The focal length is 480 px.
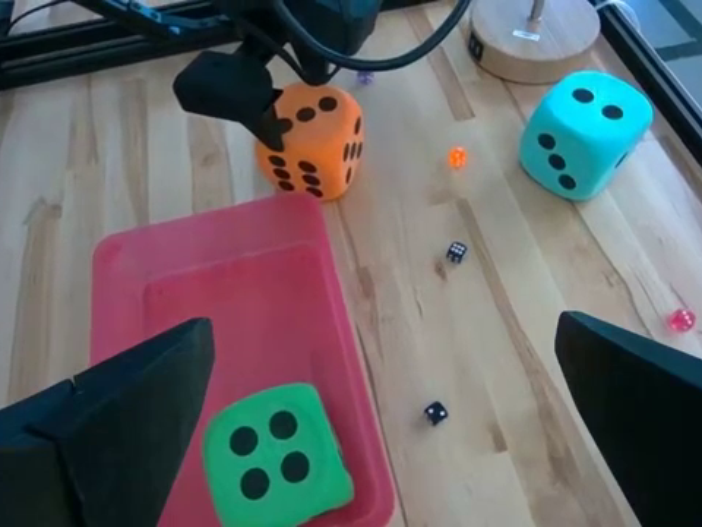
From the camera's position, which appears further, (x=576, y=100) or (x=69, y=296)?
(x=69, y=296)

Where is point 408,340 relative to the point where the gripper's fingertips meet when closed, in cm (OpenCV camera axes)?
(3.7, 4.5, 28.6)

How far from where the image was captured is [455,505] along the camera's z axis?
336 mm

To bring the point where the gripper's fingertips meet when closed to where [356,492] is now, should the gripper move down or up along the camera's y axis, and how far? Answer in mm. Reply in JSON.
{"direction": "down", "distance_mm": 147}

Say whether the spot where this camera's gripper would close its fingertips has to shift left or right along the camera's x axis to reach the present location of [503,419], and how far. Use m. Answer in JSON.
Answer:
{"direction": "right", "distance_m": 0.106}

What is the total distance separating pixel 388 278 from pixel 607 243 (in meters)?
0.200

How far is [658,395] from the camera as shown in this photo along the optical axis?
0.251 feet

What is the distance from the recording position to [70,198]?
19.36 inches

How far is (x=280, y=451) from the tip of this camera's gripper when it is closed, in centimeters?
20.7

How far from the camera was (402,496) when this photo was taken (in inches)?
13.45

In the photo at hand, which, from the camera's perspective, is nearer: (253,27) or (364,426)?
(253,27)

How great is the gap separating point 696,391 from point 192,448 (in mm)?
364

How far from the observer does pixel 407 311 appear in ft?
1.338

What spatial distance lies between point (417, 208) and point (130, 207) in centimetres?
28.7

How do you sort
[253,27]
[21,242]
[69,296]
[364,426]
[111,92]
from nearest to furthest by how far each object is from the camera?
[253,27], [364,426], [69,296], [21,242], [111,92]

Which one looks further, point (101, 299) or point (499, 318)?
point (499, 318)

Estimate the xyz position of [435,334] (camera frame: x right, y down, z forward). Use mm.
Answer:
(70, 59, 396)

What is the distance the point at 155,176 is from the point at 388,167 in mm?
242

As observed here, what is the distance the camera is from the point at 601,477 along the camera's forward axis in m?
0.338

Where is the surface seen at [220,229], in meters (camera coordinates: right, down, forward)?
(-0.112, -0.029, 0.407)

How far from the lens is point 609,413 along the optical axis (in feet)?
0.292

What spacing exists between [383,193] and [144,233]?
0.723 feet

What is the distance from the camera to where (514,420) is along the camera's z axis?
360 mm

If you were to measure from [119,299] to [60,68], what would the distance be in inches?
14.24

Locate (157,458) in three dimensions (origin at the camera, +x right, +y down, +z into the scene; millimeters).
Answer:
(-33, 34, 81)

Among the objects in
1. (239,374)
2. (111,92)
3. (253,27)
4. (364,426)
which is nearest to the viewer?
(253,27)

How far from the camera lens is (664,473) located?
0.076 m
